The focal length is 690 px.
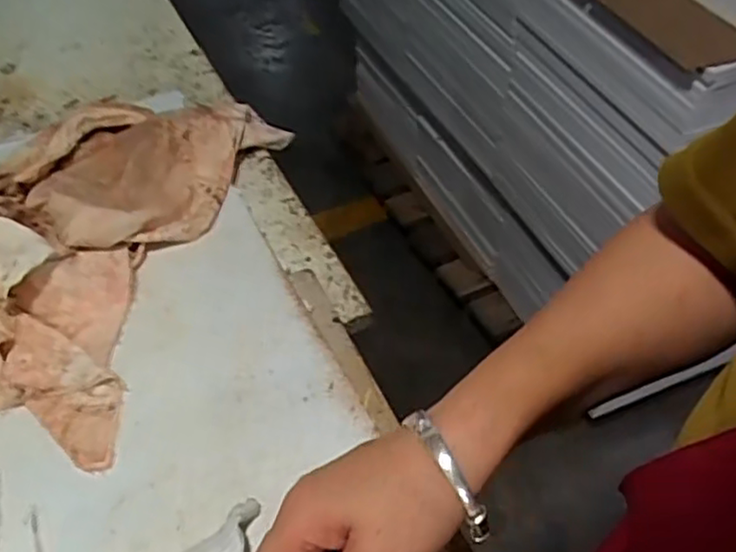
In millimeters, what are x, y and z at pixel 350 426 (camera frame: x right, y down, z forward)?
(-12, 101, 459)

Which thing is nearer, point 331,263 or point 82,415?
point 82,415

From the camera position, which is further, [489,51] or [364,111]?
[364,111]

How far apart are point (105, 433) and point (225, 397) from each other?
0.082 m

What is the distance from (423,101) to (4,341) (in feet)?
4.143

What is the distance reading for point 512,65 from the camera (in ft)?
3.835

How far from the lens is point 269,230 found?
59.9cm

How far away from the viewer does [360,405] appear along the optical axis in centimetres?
46.8

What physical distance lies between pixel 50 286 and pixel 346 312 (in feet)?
0.740

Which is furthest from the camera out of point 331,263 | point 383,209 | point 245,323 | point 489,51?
point 383,209

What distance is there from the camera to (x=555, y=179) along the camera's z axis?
3.846 feet

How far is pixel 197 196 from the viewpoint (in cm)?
60.9

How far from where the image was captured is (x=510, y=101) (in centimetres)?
117.7

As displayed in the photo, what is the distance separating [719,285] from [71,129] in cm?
52.9

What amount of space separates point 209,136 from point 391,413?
1.093 ft

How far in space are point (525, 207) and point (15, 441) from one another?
100.9 cm

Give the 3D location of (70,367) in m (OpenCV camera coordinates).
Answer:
(-0.215, 0.066, 0.492)

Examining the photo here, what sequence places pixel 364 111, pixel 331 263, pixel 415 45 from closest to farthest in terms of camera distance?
pixel 331 263
pixel 415 45
pixel 364 111

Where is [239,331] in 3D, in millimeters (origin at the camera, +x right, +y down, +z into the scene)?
(-97, 42, 517)

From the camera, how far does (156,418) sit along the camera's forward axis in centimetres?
46.7

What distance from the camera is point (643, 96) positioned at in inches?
35.03

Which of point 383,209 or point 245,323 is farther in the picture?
point 383,209

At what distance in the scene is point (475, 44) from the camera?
1278 millimetres
